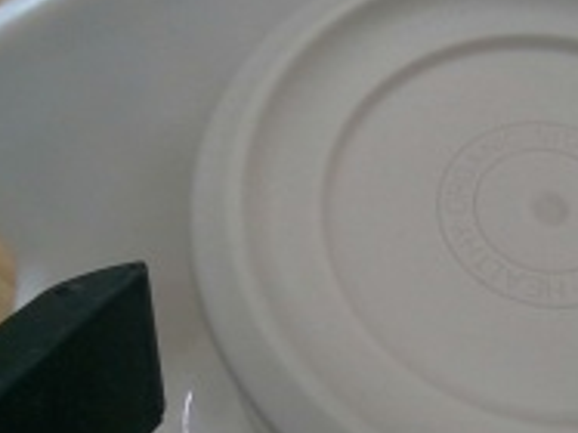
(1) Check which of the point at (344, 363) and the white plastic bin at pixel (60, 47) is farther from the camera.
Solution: the white plastic bin at pixel (60, 47)
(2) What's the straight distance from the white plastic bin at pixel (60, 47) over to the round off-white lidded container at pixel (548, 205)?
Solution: approximately 6.8 cm
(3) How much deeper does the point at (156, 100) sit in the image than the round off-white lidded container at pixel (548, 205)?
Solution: approximately 3.9 cm
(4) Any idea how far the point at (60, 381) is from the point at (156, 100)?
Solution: approximately 5.3 cm
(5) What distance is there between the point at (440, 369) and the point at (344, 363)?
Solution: approximately 1.0 cm
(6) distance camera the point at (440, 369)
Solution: approximately 6.4 cm
